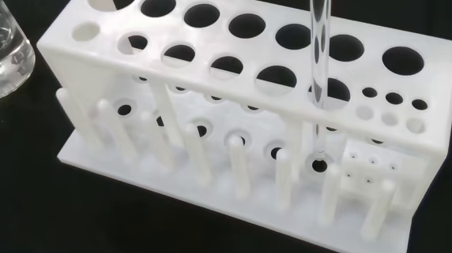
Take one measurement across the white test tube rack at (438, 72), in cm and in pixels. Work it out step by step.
Physical size ≈ 22.7 cm
Edge pixels: (41, 37), (442, 161)
Size in the image = √((442 - 41)² + (161 - 37)²) = 420 px
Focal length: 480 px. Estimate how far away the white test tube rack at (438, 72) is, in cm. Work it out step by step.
Distance = focal length × physical size / size in the image = 480 × 22.7 / 420 = 25.9 cm
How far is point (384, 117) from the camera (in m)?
0.237
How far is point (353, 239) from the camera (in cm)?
28.9
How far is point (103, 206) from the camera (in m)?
0.312
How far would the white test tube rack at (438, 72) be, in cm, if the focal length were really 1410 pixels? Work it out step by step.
Distance = focal length × physical size / size in the image = 1410 × 22.7 / 420 = 76.2 cm
